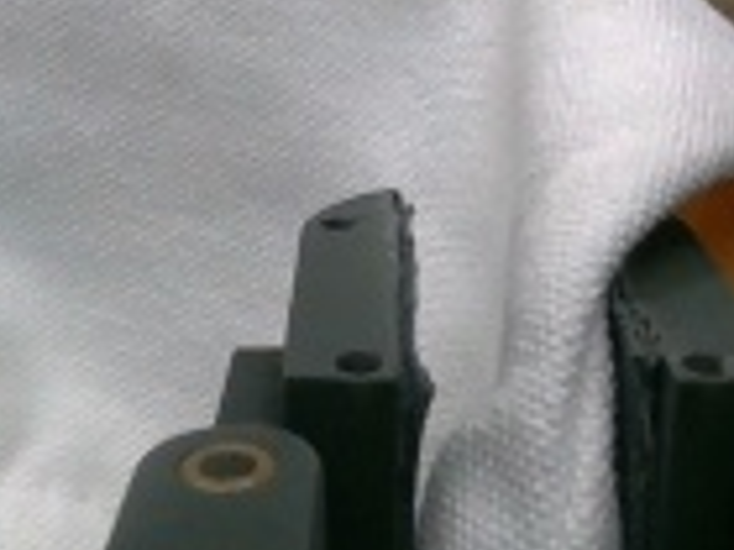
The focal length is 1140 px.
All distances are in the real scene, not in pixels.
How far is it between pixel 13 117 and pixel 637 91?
101 millimetres

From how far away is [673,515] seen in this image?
0.254ft

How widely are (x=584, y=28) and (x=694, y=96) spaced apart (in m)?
0.02

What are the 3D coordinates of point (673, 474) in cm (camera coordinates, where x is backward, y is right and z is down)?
(-7.7, 2.1, 1.4)

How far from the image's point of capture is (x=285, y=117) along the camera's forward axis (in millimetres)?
167

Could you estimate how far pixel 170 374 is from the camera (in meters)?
0.17

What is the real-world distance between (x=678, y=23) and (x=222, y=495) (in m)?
0.08

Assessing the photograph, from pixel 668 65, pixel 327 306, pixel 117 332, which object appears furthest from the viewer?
pixel 117 332

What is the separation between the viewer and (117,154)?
170mm

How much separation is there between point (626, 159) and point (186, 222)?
3.46 inches

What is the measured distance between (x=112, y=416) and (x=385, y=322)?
0.294ft

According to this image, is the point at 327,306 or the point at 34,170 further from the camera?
the point at 34,170

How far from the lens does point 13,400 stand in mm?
165

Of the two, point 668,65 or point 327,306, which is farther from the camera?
point 668,65

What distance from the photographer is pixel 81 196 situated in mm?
170

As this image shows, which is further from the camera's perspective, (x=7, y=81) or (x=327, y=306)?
(x=7, y=81)

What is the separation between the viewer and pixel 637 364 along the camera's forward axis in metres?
0.08

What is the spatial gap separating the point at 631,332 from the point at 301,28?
0.10 m

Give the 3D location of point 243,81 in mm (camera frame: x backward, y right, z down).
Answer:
(-168, -18, -28)

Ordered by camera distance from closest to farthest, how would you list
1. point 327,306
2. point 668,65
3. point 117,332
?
point 327,306
point 668,65
point 117,332

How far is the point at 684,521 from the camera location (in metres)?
0.08

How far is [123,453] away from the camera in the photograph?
16.4 centimetres

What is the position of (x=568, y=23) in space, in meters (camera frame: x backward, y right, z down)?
(-0.127, 0.023, -0.028)
